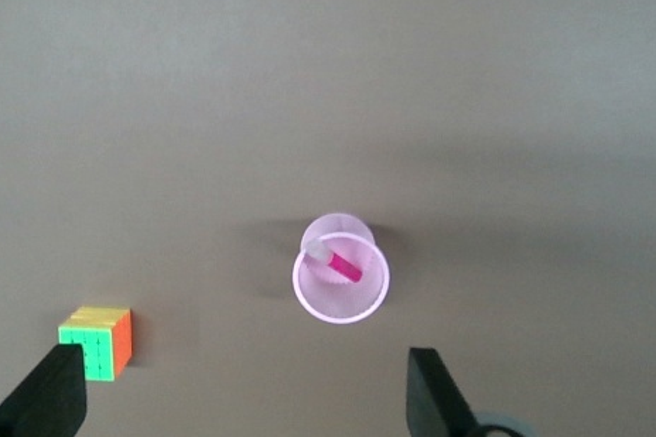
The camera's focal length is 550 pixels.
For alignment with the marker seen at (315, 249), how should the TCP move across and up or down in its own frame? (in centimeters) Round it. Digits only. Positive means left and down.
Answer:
-4, 4
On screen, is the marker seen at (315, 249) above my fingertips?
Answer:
yes
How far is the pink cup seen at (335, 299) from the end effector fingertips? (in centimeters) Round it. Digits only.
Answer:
42
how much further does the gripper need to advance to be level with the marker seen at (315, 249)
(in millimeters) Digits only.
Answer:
341
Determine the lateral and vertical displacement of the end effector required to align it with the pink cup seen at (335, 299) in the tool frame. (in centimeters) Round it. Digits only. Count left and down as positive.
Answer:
-7, 10
